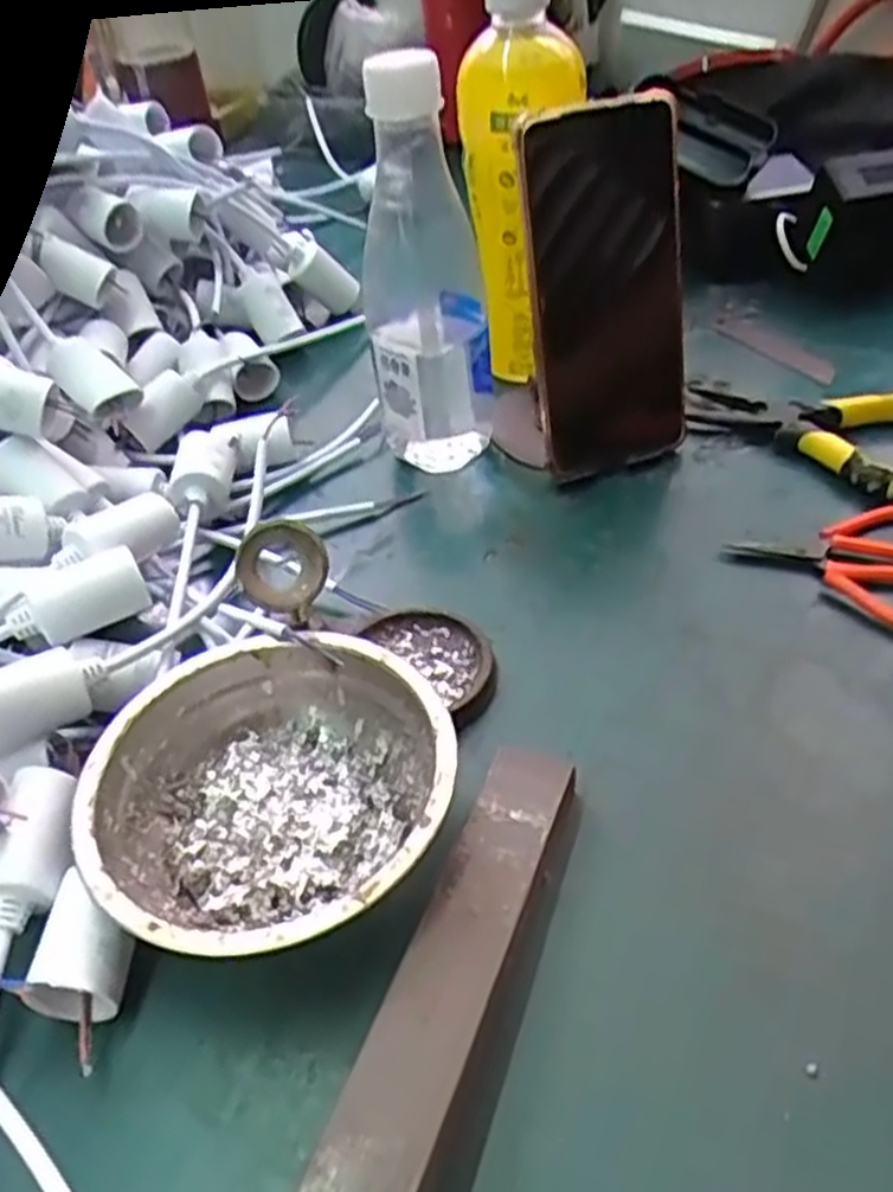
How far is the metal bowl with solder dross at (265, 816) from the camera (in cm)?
32.7
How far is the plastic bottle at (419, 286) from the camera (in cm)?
45.7
